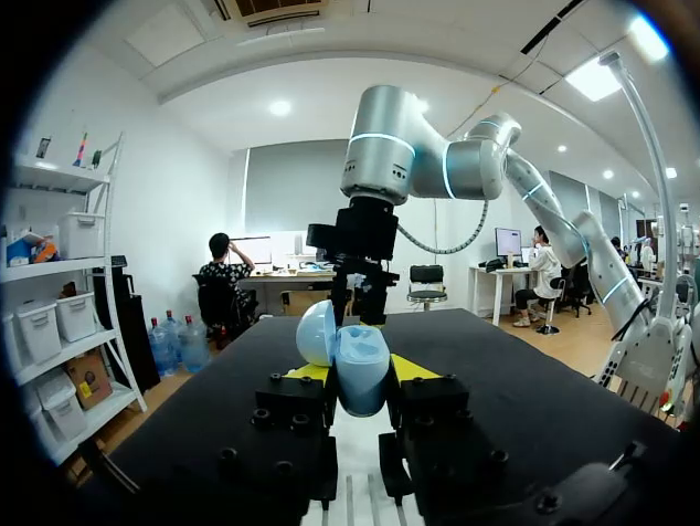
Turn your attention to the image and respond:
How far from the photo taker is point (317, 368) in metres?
0.101

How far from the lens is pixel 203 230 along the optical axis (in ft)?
7.739

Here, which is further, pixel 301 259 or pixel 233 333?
pixel 301 259

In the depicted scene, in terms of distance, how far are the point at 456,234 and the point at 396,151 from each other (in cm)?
276.4

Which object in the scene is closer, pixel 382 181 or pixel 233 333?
pixel 382 181

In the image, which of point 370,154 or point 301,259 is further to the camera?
point 301,259

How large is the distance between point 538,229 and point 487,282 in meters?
0.946

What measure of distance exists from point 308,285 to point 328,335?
8.343 feet

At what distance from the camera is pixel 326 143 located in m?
2.853

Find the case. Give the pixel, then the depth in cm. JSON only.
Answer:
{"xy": [360, 372], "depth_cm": 9.6}

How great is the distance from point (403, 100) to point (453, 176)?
5.30 inches

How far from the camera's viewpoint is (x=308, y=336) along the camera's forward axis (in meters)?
0.101

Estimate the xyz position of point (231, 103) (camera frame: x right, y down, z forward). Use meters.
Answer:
(-1.201, -1.589, 1.690)

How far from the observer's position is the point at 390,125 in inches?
10.53

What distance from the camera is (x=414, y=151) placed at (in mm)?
295

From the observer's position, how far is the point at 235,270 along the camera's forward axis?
6.381 feet

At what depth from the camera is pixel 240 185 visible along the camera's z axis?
9.305 ft

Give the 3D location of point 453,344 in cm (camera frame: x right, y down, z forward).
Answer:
(22.2, 17.6, 44.7)
